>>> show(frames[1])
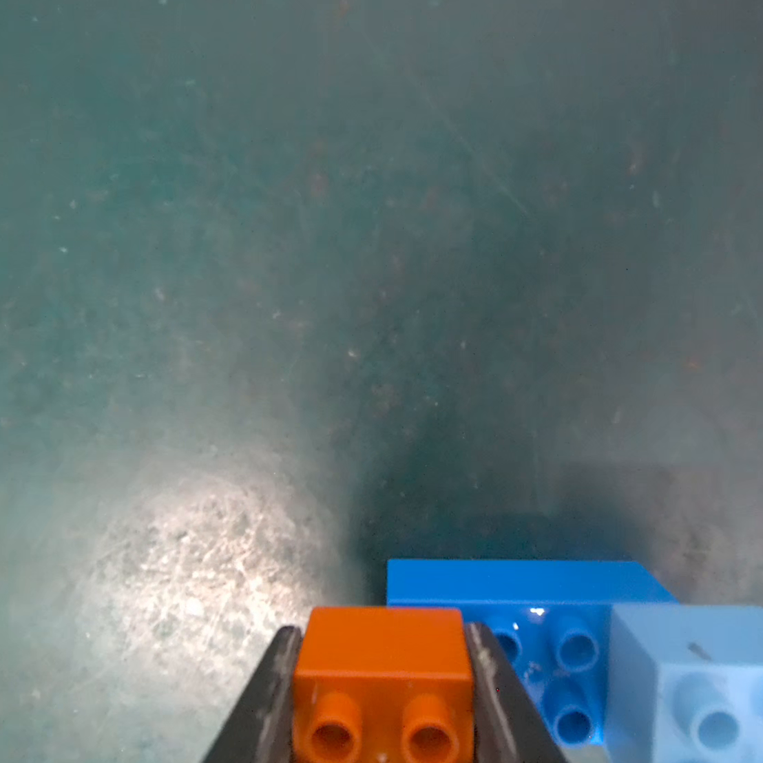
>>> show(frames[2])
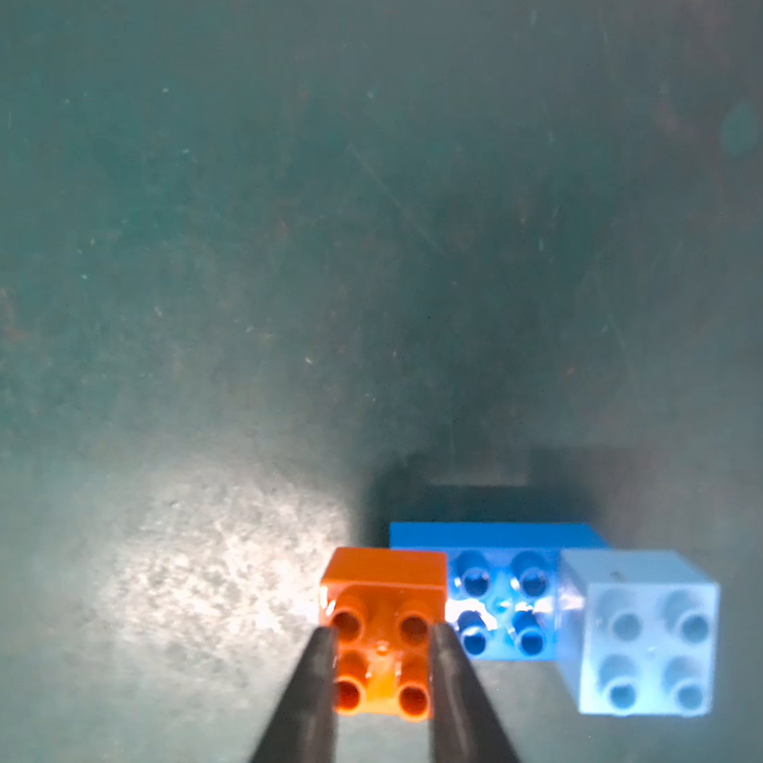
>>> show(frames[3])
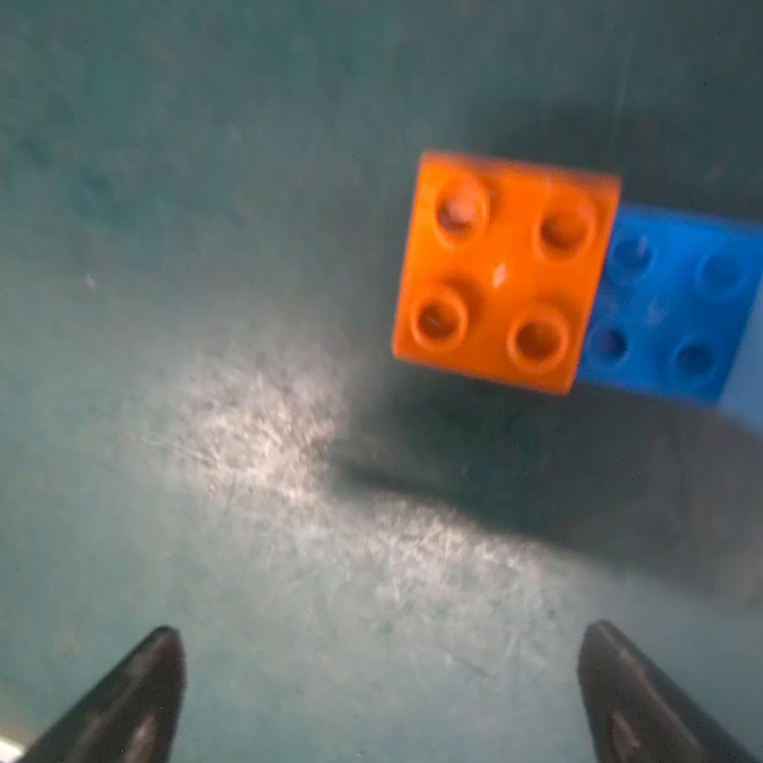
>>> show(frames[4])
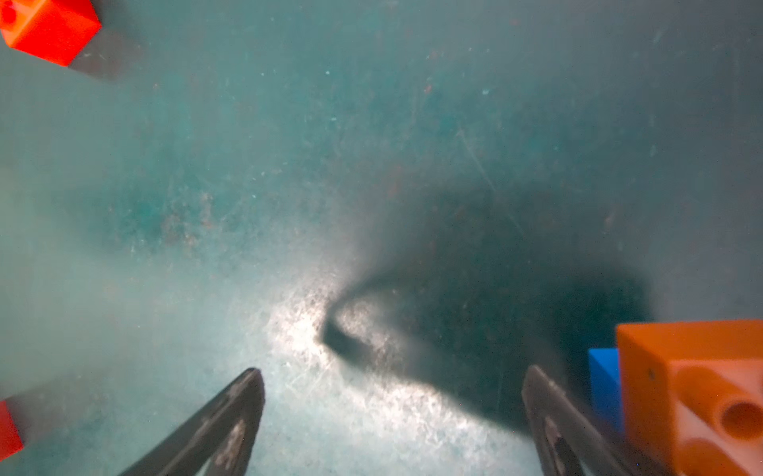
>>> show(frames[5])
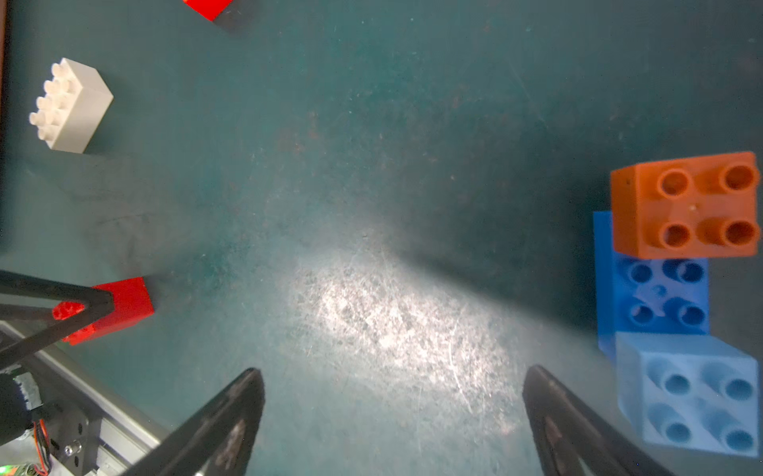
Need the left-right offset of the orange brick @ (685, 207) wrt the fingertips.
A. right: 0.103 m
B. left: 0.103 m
A
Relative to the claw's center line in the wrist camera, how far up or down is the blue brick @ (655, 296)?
up: 0.017 m
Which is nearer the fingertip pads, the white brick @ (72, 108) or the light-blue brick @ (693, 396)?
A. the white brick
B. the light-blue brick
B
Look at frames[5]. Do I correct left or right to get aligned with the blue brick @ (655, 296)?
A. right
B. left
A
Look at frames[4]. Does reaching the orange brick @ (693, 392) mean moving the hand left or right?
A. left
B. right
B
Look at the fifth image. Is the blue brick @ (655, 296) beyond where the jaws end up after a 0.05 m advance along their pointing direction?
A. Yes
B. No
B
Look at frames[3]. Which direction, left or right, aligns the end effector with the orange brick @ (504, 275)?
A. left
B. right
B
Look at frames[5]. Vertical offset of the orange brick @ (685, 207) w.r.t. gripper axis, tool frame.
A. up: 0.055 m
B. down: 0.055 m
A
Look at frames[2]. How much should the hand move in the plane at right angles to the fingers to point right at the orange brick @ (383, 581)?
right: 0.004 m, then up: 0.001 m
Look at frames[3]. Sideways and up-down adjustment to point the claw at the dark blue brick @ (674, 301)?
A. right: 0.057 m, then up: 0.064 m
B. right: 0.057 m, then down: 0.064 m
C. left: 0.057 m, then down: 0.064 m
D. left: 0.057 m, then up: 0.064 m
A
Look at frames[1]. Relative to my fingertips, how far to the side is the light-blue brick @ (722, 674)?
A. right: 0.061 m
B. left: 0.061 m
A
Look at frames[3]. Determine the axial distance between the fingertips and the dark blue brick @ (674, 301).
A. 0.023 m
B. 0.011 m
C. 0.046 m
A
